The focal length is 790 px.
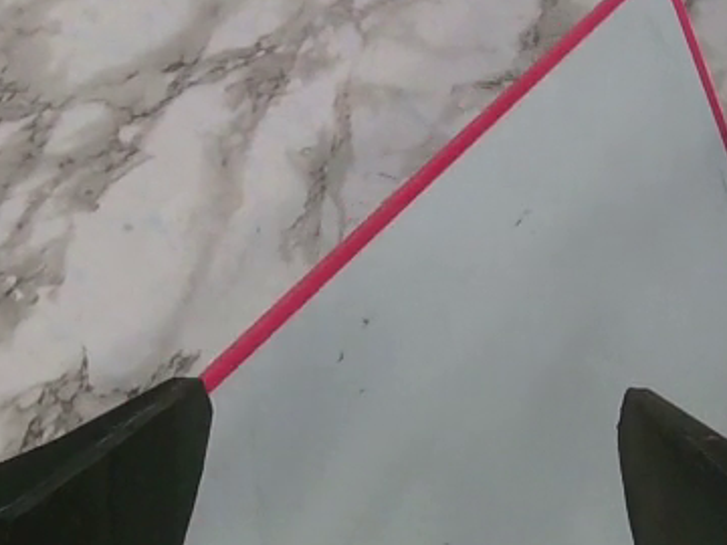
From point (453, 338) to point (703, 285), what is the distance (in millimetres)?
187

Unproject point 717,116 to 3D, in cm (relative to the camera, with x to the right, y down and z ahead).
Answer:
(19.1, -8.4, 41.4)

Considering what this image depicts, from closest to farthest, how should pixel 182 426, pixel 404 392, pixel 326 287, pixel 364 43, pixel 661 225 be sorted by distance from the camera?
pixel 182 426
pixel 326 287
pixel 404 392
pixel 661 225
pixel 364 43

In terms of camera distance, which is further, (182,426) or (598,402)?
(598,402)

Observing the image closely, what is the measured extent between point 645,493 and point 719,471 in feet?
0.103

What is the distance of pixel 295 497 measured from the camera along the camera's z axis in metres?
0.284

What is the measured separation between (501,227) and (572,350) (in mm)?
74

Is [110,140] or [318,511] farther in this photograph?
[110,140]

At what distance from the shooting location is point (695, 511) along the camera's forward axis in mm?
99

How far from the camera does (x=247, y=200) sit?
47.6 cm

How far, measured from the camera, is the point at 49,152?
0.462 meters

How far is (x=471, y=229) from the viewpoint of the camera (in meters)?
0.322

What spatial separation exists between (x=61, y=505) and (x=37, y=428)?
342 mm

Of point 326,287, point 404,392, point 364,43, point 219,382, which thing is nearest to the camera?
point 219,382

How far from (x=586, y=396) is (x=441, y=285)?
107 mm

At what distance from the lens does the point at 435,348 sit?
314mm

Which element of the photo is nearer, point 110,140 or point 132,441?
point 132,441

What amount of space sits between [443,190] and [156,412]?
0.670 feet

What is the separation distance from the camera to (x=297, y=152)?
0.494 m

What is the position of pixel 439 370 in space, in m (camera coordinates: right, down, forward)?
(0.031, 0.040, 0.316)

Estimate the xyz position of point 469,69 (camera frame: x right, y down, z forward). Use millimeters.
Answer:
(73, -138, 542)

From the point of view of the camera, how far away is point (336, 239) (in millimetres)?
479

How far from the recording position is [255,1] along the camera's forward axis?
0.525 metres
